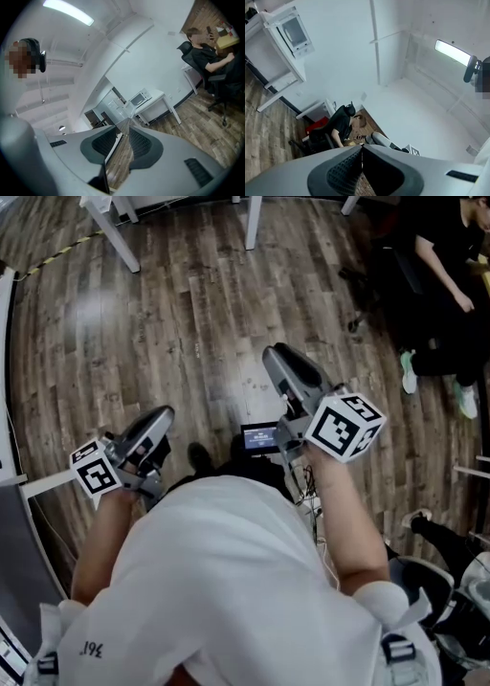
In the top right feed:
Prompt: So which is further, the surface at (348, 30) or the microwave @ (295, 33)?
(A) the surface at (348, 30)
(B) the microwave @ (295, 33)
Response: A

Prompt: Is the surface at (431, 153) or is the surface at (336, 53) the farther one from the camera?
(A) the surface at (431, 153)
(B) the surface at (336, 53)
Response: A

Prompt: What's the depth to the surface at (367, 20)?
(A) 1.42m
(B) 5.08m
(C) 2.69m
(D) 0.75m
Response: A

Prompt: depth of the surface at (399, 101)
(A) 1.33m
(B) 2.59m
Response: B

